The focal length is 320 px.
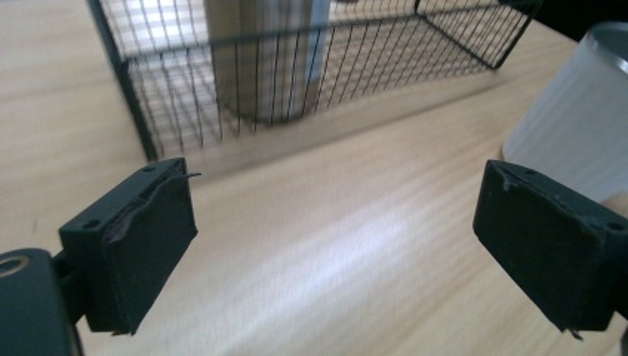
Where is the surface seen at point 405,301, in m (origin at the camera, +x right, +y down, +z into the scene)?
(0.051, 0.070, 0.181)

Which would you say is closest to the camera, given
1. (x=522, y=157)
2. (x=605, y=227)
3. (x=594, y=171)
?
(x=605, y=227)

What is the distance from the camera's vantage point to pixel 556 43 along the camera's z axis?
433mm

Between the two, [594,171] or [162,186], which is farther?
[594,171]

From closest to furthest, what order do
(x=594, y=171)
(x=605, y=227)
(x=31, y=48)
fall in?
(x=605, y=227) < (x=594, y=171) < (x=31, y=48)

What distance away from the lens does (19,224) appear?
0.18 m

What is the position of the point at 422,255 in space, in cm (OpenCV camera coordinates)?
(6.8, 4.8, 20.1)

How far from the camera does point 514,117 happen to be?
1.016 feet

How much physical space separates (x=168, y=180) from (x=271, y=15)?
0.15 metres

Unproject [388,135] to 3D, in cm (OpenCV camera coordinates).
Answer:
(6.2, -3.5, 26.7)

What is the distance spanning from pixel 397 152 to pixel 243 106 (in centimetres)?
12.5

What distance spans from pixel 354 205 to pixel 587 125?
152mm

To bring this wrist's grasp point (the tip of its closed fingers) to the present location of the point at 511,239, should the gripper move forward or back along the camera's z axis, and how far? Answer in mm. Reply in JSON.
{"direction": "back", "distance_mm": 30}

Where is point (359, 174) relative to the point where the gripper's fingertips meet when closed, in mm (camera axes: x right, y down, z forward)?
(23, -5, 124)

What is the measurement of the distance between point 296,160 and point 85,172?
0.14m

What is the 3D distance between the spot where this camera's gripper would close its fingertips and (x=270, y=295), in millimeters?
93

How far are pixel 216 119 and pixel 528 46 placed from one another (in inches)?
16.10

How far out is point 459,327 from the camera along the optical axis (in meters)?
0.18

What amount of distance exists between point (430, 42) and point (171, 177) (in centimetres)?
38.3

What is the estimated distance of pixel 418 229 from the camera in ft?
0.70

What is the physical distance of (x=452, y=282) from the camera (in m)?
0.19

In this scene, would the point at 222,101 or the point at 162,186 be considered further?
the point at 222,101

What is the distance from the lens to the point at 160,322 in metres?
0.16

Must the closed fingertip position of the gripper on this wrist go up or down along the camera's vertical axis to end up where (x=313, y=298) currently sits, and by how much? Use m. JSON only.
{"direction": "down", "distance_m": 0.064}

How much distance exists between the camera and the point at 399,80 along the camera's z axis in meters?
0.32

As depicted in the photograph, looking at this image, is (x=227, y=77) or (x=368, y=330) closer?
(x=368, y=330)

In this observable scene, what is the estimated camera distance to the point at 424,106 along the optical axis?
11.86 inches
